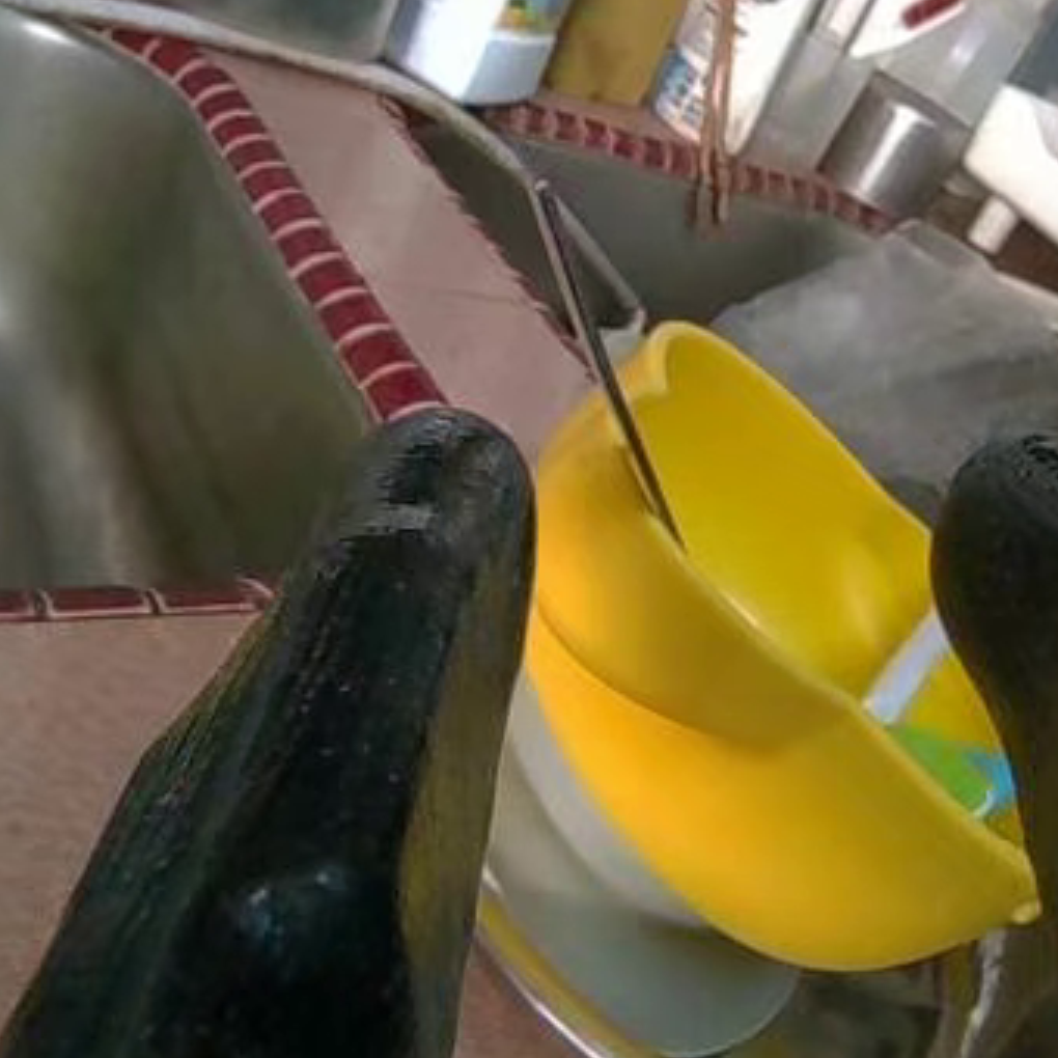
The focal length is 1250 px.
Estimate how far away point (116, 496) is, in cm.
46.2
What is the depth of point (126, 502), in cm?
45.9
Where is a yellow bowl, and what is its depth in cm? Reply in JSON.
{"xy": [704, 673], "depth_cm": 15.6}
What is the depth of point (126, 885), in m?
0.059
